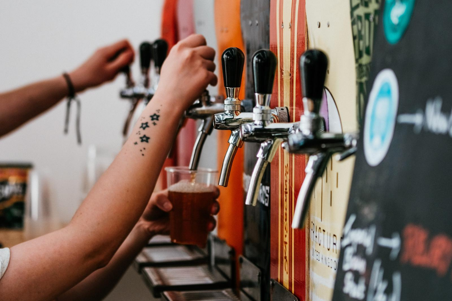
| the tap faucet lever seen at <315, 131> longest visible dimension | 0.20 m |
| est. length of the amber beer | 0.12 m |
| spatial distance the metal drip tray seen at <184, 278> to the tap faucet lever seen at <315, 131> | 0.65 m |
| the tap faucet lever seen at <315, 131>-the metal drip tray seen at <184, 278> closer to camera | the tap faucet lever |
